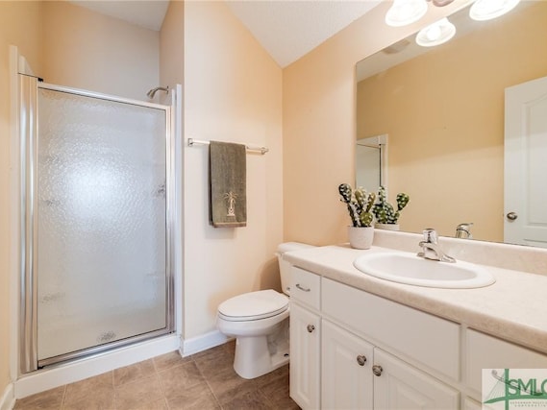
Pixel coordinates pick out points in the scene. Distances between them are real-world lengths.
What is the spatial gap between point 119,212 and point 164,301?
707mm

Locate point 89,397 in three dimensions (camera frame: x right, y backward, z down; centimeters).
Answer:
(-99, -134, 104)

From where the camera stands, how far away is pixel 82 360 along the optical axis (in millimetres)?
1507

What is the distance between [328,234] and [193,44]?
5.34ft

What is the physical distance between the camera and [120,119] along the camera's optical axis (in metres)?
1.68

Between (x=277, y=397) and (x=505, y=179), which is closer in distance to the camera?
(x=505, y=179)

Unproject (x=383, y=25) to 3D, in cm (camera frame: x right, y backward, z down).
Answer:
(63, -143, -103)

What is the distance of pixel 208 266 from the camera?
1802 mm

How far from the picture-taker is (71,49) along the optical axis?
2067 millimetres

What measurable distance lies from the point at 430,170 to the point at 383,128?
365 millimetres

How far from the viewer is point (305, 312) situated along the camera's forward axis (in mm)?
1157

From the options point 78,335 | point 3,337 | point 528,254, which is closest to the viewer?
point 528,254

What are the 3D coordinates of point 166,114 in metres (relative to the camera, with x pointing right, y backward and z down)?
(-0.77, -1.80, -0.65)

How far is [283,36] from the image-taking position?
74.6 inches

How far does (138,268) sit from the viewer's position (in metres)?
1.75

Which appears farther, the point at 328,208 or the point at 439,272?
the point at 328,208

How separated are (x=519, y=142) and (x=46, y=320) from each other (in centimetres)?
254

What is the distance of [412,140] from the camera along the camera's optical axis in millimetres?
1318

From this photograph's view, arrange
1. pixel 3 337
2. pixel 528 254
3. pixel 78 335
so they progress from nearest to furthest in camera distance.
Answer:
pixel 528 254 → pixel 3 337 → pixel 78 335

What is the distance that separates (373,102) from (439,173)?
572mm

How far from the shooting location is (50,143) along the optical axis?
1.47 m

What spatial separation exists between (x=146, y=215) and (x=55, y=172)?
1.84 feet

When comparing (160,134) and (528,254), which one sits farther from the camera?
(160,134)
